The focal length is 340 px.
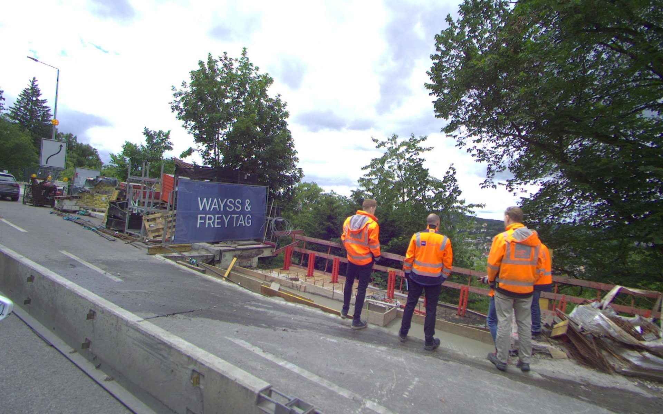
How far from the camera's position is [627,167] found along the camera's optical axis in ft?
26.8

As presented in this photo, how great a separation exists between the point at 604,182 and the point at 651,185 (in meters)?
0.88

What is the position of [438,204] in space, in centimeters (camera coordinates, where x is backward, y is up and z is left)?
(-1154, 40, -355)

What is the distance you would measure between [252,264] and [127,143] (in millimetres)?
16962

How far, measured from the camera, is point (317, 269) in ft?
46.6

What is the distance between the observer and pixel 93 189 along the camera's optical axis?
643 inches

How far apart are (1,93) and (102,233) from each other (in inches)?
3000

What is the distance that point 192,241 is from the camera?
9998 mm

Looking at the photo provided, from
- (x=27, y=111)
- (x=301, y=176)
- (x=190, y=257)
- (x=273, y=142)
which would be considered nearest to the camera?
(x=190, y=257)

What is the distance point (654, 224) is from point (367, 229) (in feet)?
26.0

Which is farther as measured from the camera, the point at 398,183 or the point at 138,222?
the point at 398,183

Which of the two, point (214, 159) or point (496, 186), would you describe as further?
point (214, 159)

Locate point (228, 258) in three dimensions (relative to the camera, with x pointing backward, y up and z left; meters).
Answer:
(-10.24, -1.22, 3.15)

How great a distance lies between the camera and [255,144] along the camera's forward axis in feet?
51.8

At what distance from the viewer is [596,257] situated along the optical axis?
12.1 meters

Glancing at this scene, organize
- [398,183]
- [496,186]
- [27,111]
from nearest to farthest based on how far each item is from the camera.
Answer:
[496,186] → [398,183] → [27,111]

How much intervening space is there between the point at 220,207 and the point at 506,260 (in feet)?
28.3

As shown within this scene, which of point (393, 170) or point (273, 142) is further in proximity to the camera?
point (273, 142)

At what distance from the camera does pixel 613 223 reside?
902 centimetres

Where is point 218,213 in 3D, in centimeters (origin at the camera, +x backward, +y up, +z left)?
(-1053, 10, 356)

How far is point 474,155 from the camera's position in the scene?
37.5 ft

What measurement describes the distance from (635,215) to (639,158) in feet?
4.31

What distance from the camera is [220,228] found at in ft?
35.2
